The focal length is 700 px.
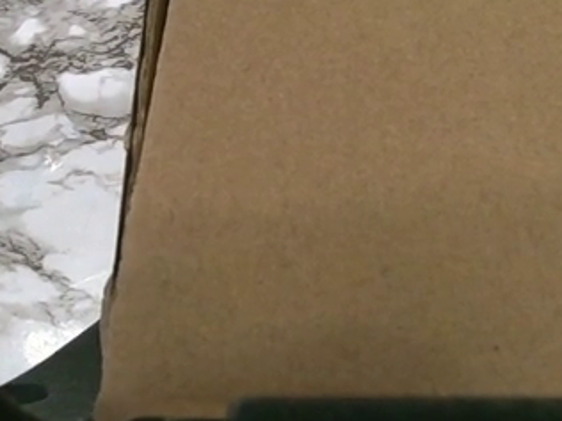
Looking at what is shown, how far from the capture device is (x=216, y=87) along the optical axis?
8.0cm

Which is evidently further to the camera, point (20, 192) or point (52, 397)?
point (20, 192)

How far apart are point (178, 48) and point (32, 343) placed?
221 mm

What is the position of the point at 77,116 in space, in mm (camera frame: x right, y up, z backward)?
(-88, 41, -294)

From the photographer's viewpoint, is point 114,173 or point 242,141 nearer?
point 242,141

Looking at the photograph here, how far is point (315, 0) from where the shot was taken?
0.085 metres

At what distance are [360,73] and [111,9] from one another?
0.825 feet

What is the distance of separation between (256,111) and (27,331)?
22.6cm

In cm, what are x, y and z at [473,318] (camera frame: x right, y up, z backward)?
(1.8, -1.0, -6.9)

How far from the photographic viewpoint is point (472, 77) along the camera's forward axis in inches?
3.16

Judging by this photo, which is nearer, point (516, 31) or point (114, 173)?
point (516, 31)

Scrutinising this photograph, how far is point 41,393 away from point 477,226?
50 millimetres

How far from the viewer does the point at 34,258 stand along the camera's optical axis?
11.03 inches

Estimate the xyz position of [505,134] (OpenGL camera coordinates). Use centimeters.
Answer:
(2.4, 0.8, -7.7)

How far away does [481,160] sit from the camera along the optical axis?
7.6 centimetres

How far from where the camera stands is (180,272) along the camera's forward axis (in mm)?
72

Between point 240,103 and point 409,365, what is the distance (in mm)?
34

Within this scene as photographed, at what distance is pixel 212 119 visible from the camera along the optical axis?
79 mm

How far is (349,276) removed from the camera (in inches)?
2.80

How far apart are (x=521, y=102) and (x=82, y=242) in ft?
0.754

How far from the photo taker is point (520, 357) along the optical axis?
0.067 metres
